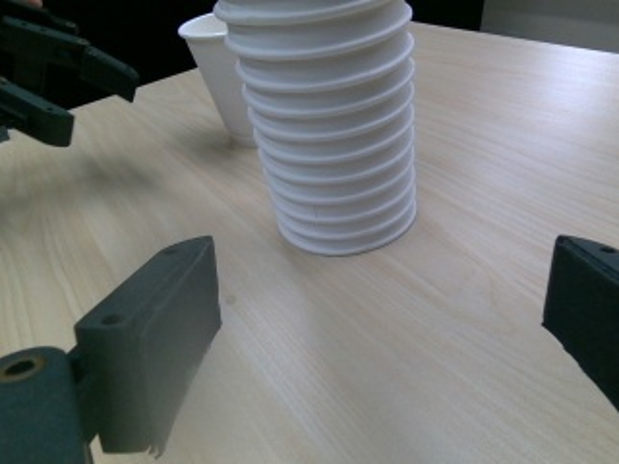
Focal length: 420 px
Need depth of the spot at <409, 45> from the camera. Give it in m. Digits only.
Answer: 0.185
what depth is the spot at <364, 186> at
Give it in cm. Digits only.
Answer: 20.6
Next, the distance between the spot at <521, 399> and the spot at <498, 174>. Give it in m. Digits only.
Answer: 0.160
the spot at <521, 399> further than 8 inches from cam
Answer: No
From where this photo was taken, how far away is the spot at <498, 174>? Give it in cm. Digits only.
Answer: 26.7
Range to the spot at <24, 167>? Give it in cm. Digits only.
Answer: 40.1
